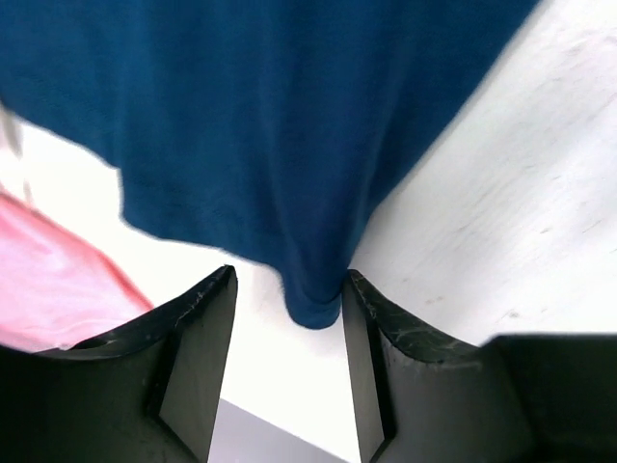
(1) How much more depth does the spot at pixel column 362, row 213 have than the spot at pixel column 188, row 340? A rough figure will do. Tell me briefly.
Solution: My estimate is 0.05 meters.
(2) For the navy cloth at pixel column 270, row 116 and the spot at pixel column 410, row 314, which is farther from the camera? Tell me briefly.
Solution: The farther one is the navy cloth at pixel column 270, row 116.
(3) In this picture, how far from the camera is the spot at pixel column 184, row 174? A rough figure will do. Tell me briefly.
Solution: I'd say 0.16 meters.
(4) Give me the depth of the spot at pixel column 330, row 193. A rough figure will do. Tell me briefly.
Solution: The camera is 0.14 meters from the spot at pixel column 330, row 193.
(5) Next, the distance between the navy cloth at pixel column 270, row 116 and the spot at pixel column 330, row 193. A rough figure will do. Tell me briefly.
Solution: About 0.03 meters apart.
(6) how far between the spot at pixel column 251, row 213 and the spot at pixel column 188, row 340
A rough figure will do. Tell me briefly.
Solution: The distance is about 0.08 meters.
